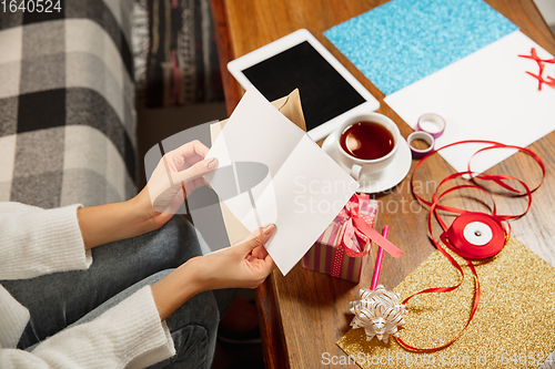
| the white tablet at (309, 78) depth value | 105.2 centimeters |
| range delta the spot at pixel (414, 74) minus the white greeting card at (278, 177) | 24.6 centimeters |
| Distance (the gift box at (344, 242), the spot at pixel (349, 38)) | 47.2 centimeters |
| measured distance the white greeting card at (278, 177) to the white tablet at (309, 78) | 31.7 centimeters |
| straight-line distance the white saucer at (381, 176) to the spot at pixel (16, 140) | 77.2 centimeters |
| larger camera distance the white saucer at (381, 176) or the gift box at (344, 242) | the white saucer |
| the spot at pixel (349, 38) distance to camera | 110.4 centimeters |
